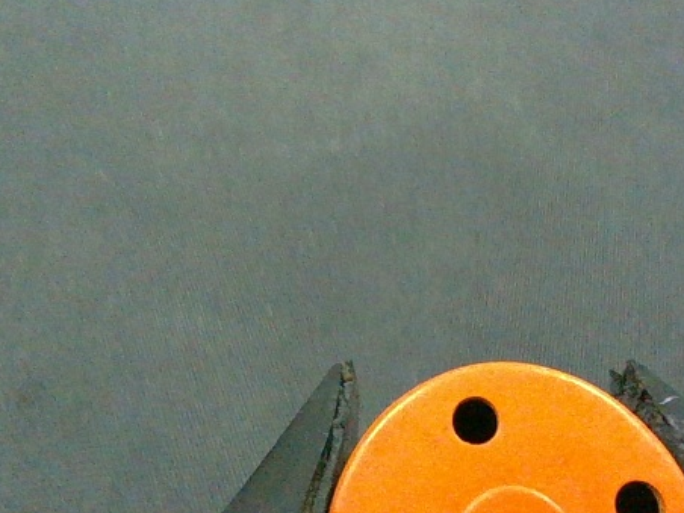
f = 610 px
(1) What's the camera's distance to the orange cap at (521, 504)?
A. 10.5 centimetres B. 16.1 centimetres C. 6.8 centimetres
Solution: C. 6.8 centimetres
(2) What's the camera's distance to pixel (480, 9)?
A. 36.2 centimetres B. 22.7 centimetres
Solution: A. 36.2 centimetres
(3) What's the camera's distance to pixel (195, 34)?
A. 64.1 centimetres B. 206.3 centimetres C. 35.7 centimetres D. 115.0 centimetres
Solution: C. 35.7 centimetres
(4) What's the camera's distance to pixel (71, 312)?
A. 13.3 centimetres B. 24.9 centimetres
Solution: B. 24.9 centimetres
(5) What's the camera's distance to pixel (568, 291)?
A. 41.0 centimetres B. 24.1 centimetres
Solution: B. 24.1 centimetres
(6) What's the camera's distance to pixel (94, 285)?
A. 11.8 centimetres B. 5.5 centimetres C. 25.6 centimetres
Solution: C. 25.6 centimetres
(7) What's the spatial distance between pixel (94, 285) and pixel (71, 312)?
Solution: 1.4 centimetres
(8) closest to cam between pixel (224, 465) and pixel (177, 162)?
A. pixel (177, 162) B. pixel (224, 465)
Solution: B. pixel (224, 465)
